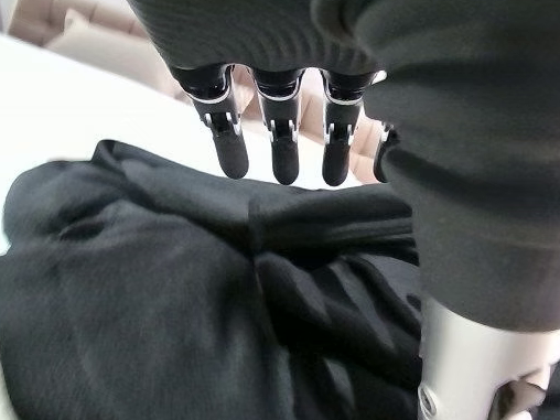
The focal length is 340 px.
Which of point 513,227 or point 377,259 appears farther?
point 377,259

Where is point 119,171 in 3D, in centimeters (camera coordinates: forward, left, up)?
(22.1, 9.7, 2.3)

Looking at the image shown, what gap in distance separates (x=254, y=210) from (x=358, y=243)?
0.058 metres

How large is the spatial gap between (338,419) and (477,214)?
0.088 meters

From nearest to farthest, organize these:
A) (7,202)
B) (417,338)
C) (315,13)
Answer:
(315,13) → (417,338) → (7,202)

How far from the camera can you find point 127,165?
0.229 metres

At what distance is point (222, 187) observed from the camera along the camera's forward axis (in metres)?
0.215

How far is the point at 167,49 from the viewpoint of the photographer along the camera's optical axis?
0.095 meters

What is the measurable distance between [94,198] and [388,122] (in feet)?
0.517

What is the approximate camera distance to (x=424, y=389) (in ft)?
0.234

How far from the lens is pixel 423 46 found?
0.052 m

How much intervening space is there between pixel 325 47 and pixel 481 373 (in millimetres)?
75

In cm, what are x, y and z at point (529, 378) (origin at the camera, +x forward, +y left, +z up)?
(5.8, -4.7, -3.2)

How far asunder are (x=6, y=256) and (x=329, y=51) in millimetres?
134

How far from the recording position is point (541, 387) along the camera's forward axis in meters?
0.059

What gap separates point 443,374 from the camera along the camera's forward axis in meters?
0.066

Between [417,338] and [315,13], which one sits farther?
[417,338]

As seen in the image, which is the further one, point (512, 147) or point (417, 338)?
point (417, 338)

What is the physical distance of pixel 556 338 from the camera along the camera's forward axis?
0.055 metres

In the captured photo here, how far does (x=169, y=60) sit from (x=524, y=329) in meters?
0.105

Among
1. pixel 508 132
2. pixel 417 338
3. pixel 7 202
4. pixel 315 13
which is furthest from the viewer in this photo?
pixel 7 202

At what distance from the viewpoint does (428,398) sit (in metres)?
0.070

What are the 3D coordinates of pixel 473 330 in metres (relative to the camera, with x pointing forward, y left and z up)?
(0.060, -0.036, -0.022)
